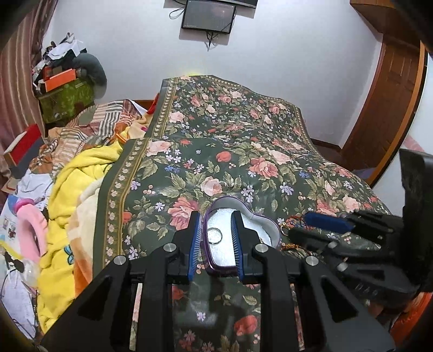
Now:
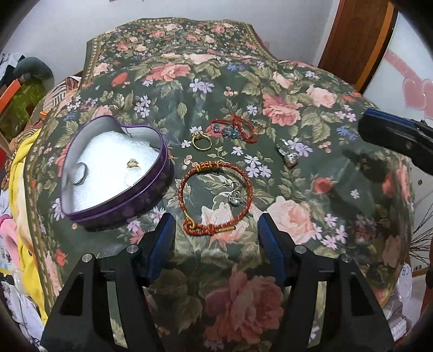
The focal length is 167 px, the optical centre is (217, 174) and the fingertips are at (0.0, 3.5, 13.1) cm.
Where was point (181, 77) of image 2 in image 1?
[274, 178]
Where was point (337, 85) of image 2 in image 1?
[362, 194]
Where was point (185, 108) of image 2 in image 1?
[277, 204]
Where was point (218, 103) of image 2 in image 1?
[294, 204]
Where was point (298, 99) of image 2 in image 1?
[337, 205]
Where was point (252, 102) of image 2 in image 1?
[311, 205]
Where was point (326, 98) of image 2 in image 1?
[354, 206]
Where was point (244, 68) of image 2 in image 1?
[309, 176]
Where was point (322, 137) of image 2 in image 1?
[346, 233]
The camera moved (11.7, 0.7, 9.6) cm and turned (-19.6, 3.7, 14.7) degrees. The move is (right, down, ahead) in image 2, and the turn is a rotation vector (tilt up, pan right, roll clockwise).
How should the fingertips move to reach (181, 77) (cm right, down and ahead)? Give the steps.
Same point in image 1: (274, 178)
Lens distortion: too large to triangulate
Depth by eye ≈ 18.2 cm
Right of the camera ≈ -4.6 cm
Down from the camera ≈ -12.2 cm
Offset = (right, down, depth) − fingertips = (-4.6, -12.2, 18.2) − (0.0, 3.5, 13.1) = (-4.6, -15.7, 5.1) cm
Between the fingers? no
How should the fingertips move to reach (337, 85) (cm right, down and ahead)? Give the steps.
Same point in image 1: (362, 194)
Lens distortion: too large to triangulate
Depth by eye ≈ 18.8 cm
Right of the camera ≈ 19.4 cm
Down from the camera ≈ -14.3 cm
Offset = (right, down, depth) − fingertips = (19.4, -14.3, 18.8) − (0.0, 3.5, 13.1) = (19.4, -17.8, 5.7) cm
Between the fingers? no
